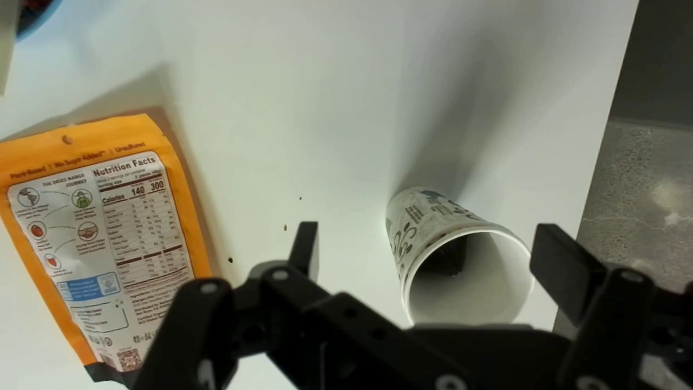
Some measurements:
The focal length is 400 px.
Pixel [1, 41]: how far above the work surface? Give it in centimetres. Approx. 7.6 centimeters.
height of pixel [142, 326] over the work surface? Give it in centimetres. Approx. 5.0 centimeters.
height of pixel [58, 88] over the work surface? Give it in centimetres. Approx. 0.0 centimeters.
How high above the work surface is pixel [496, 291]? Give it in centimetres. Approx. 10.6 centimeters.
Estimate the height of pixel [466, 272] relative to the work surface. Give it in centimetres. Approx. 7.1 centimeters.
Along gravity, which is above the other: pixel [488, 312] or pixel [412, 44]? Pixel [488, 312].
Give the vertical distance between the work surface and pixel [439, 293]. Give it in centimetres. Approx. 8.3 centimeters.
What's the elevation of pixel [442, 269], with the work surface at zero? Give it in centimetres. Approx. 5.4 centimeters.
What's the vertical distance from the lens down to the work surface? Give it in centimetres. Approx. 33.1 centimeters.
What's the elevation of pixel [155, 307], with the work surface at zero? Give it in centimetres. Approx. 4.6 centimeters.
